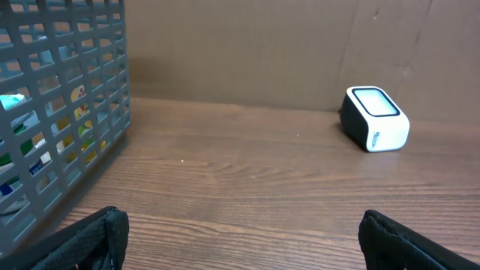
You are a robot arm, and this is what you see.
**Question:** Does the end effector need a leftward or rightward shift to align with the basket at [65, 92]?
A. left B. right
**Answer:** A

**Question:** How far past the fingertips, in the pointing direction, is the basket?
A. 34.2 cm B. 24.2 cm C. 12.1 cm D. 17.1 cm
**Answer:** D

**Question:** In the wrist cam, what up/down offset separates the end effector's pointing axis from the basket?
**Answer:** Up 0.3 cm.

